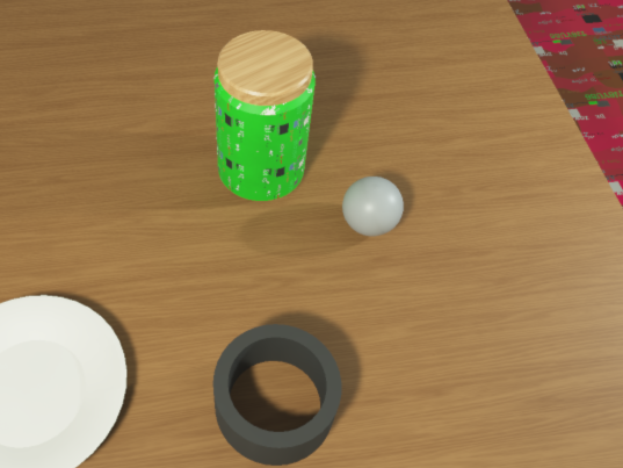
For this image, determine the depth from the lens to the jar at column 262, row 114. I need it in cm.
56.4 centimetres
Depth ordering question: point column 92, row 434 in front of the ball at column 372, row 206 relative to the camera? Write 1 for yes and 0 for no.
1
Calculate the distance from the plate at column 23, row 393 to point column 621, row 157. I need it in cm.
147.8 centimetres
